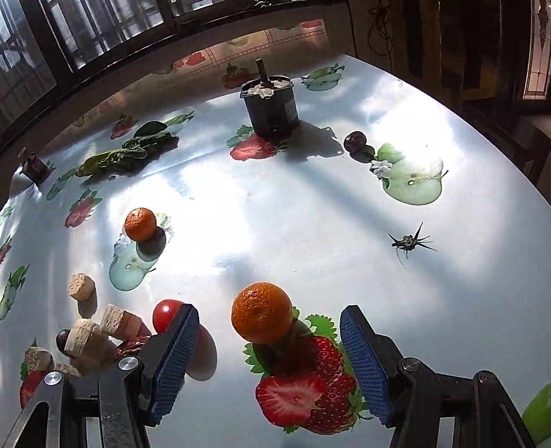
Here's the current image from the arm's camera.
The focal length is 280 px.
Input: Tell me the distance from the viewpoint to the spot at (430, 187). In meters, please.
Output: ~0.200 metres
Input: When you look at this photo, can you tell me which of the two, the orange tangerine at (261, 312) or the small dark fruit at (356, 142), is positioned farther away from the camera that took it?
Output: the small dark fruit
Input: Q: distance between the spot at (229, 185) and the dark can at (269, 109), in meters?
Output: ~0.098 metres
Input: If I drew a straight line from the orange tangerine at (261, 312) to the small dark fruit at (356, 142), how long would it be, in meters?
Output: ~0.189 metres
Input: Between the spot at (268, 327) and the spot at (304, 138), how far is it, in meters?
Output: ~0.222 metres
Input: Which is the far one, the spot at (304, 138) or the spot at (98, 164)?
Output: the spot at (98, 164)
